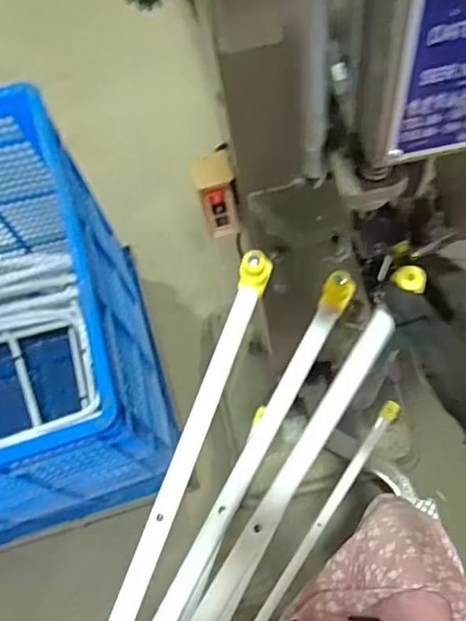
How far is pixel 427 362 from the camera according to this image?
338 mm

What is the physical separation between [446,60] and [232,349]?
0.859ft

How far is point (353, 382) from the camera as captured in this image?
1.206ft

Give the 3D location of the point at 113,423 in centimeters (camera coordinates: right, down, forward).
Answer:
(-18.2, 18.4, 87.5)

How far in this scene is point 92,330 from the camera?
0.902 meters

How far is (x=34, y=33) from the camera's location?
237.9 cm

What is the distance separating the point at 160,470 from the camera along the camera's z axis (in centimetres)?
120.5

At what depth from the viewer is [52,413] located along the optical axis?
151.1 cm

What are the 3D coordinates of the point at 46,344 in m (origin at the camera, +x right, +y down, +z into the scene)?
(-0.466, 0.107, 1.508)

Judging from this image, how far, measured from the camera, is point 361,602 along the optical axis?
610 mm

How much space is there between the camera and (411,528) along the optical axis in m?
0.660

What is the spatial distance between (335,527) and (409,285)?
3.333 feet

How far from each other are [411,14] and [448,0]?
0.011m

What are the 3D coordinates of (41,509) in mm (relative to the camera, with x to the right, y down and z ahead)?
(-394, 423, 1154)

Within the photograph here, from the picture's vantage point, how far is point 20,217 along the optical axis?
1.420 m

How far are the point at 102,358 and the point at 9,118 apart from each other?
0.559 m
